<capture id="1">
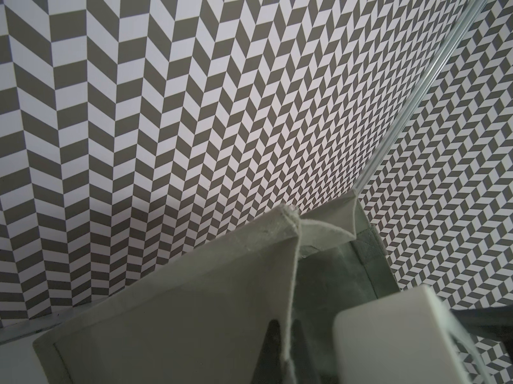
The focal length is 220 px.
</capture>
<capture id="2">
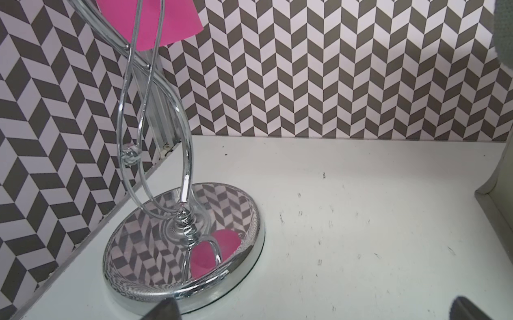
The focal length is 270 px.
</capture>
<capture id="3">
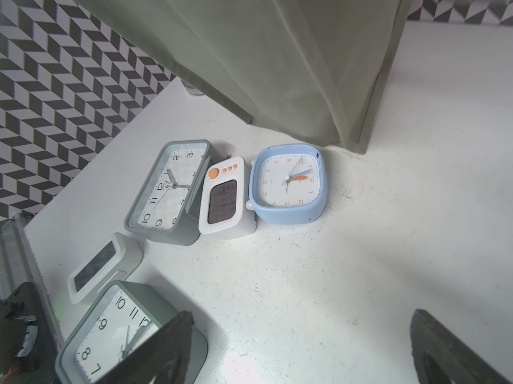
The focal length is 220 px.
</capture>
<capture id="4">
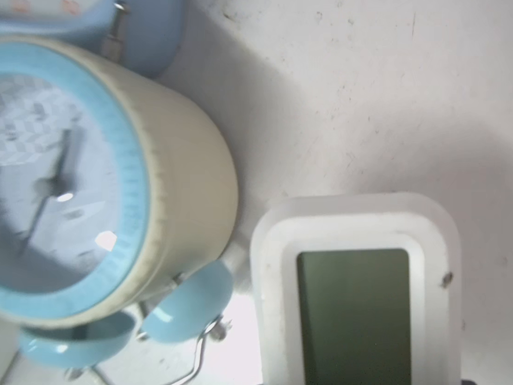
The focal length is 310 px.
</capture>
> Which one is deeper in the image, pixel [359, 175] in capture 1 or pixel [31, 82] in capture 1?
Pixel [359, 175] in capture 1
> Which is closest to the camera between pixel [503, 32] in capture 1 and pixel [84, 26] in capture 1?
Pixel [84, 26] in capture 1
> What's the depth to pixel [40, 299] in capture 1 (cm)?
34.1 cm
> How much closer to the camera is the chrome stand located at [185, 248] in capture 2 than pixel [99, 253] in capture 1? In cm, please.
6.0 cm
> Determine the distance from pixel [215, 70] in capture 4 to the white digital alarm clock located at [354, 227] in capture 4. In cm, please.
11.1 cm
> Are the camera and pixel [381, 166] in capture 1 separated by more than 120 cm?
No
